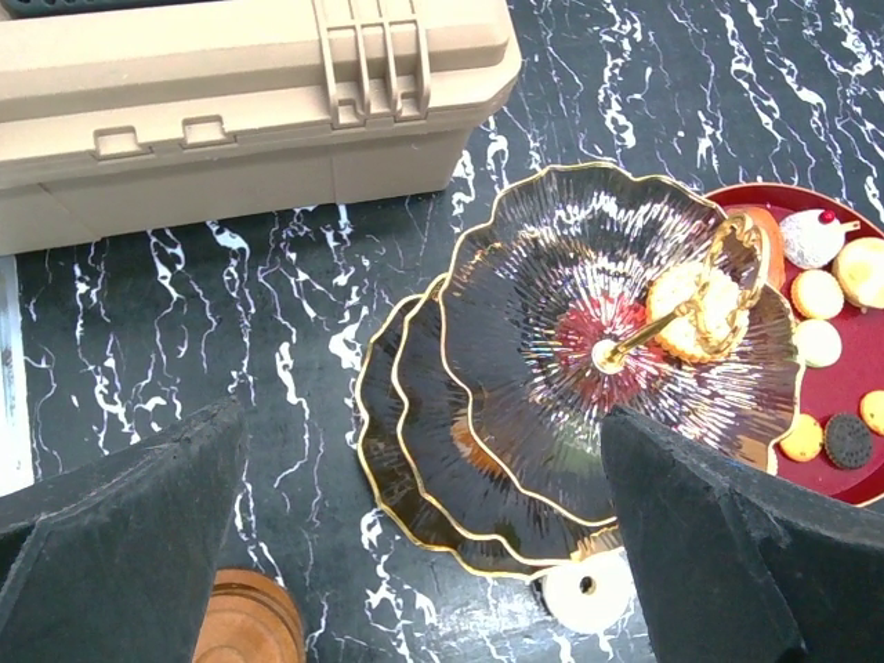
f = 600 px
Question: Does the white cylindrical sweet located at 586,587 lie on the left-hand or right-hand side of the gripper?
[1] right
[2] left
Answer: [1] right

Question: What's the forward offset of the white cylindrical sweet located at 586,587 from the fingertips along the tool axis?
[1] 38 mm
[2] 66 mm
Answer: [2] 66 mm

